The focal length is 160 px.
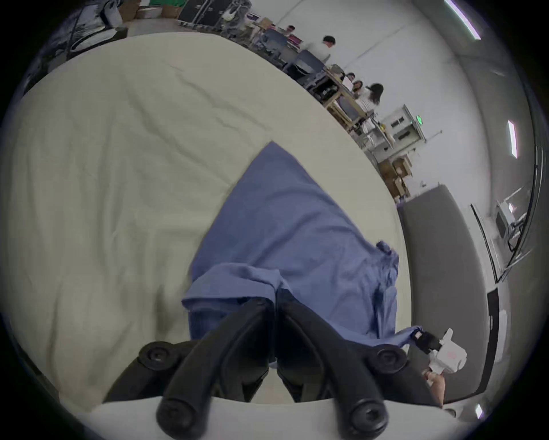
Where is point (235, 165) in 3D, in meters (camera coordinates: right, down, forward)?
(-0.064, -0.092, 0.253)

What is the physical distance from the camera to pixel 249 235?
215 millimetres

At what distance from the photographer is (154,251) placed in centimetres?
14.1

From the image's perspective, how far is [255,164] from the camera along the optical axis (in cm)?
27.8

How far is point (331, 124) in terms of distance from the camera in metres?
0.794

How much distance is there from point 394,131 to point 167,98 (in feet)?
21.326

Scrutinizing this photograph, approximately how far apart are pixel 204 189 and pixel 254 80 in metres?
0.536

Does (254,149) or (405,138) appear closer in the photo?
(254,149)

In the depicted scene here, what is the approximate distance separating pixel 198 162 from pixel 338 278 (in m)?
0.329

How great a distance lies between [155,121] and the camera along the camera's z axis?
183mm

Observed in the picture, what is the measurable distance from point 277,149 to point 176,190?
0.233 m

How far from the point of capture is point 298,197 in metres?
0.306

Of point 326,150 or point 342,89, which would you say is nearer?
point 326,150

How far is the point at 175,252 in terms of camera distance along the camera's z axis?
0.156 meters

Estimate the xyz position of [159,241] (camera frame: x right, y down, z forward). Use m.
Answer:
(-0.126, 0.022, 0.148)

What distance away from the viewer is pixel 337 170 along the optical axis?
0.526 metres

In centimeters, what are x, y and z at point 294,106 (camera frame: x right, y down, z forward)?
(7.8, -45.1, 54.1)

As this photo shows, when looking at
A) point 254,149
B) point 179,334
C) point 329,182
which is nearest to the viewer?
point 179,334

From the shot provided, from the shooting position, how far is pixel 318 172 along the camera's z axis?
42.1cm

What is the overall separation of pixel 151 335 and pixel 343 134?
1.155 meters

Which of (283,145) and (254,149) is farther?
(283,145)

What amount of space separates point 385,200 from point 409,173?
5586mm

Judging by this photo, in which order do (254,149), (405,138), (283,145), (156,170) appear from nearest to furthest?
1. (156,170)
2. (254,149)
3. (283,145)
4. (405,138)
